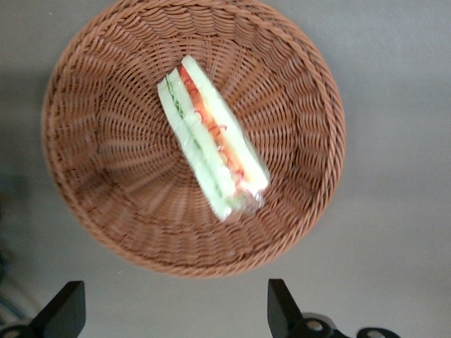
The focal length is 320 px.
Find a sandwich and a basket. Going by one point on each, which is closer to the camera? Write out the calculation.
Sandwich: pixel (213, 137), depth ≈ 26.0 cm
Basket: pixel (104, 55), depth ≈ 30.0 cm
Comparison: 26.0 < 30.0
Closer: sandwich
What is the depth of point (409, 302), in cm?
43.5
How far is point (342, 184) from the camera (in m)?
0.377
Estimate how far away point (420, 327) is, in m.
0.449
